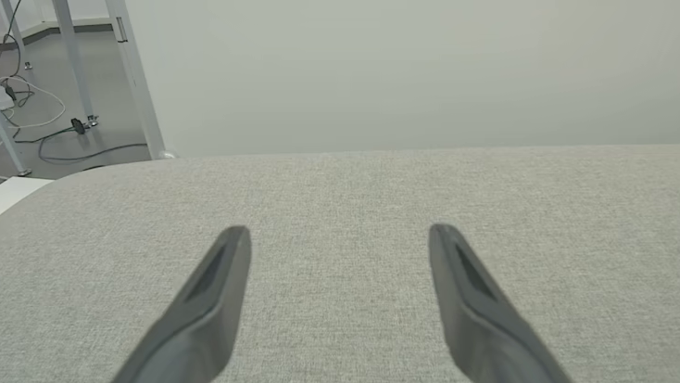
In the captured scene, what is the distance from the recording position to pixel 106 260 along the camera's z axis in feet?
1.029

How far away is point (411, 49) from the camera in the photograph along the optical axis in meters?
0.625

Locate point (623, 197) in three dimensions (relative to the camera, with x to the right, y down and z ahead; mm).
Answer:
(215, 4, 349)

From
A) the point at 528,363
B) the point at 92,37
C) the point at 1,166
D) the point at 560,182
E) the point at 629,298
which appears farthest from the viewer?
the point at 92,37

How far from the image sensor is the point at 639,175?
1.250 feet

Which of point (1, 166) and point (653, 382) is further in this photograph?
point (1, 166)

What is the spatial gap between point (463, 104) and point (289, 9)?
0.904 ft

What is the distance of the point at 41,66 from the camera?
2.286m

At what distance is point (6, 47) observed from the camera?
8.126 feet

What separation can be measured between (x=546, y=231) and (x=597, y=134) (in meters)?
0.435

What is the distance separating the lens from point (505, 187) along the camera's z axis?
1.207 feet

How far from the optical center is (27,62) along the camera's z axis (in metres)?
2.279

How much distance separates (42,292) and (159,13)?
46.1cm

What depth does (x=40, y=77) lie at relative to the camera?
6.909 feet

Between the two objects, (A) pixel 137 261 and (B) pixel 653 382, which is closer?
(B) pixel 653 382

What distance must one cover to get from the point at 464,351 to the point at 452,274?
0.049 ft

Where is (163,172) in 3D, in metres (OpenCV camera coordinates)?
(-0.175, -0.020, 0.441)

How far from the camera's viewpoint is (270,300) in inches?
10.53

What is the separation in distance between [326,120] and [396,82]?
117mm

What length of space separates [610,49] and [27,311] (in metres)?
0.694

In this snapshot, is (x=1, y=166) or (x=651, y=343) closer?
(x=651, y=343)

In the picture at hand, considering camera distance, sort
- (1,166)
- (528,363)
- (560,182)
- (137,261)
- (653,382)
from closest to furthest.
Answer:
(528,363) < (653,382) < (137,261) < (560,182) < (1,166)

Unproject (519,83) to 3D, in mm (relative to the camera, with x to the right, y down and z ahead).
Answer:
(246, -148, 637)
